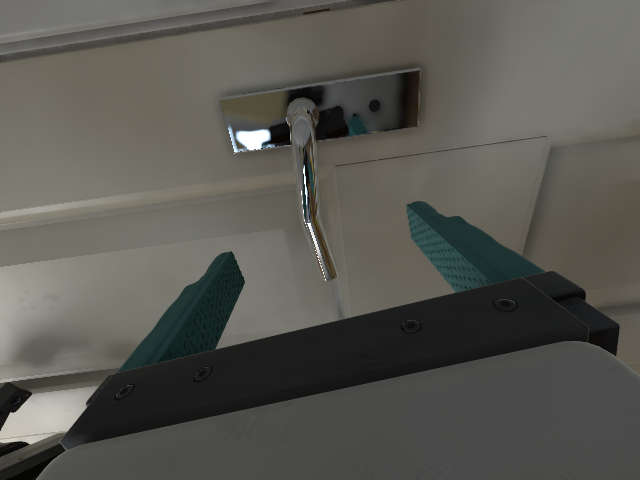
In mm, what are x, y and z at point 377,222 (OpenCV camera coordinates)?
(54, -17, 278)

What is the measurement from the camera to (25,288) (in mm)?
302

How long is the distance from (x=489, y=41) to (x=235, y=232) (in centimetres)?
25.3

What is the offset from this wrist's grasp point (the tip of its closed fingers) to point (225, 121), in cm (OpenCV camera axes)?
(-7.3, -9.3, 3.8)

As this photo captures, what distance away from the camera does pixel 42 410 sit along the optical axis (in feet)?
1.308

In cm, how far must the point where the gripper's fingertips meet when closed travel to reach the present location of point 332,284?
15.0

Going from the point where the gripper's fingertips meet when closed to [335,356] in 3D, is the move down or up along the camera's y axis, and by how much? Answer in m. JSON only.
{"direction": "down", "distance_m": 0.022}

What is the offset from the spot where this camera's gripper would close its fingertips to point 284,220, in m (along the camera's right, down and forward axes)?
(-0.035, -0.022, 0.093)

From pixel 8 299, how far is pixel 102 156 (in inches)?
8.34

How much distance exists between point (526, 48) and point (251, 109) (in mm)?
205

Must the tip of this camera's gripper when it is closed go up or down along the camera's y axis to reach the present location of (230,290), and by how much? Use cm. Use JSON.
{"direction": "down", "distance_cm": 2.6}

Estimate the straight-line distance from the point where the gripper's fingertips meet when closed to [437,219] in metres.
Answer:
0.072

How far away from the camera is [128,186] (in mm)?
250

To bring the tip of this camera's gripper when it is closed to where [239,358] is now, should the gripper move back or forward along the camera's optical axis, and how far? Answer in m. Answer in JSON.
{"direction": "back", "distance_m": 0.114}

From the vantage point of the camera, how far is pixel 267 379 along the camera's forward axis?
0.063 metres

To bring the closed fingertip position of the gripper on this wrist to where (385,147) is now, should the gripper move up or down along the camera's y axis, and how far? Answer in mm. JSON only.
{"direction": "up", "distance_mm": 80}

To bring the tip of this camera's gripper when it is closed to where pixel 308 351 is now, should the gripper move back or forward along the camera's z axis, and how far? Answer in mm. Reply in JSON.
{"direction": "back", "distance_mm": 118}

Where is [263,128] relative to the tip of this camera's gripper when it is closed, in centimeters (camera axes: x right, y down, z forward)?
(-4.5, -8.9, 4.1)

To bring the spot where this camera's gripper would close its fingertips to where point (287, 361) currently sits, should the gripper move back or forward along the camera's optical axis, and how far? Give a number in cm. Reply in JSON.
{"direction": "back", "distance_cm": 11.9}

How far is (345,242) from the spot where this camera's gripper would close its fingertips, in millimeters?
105
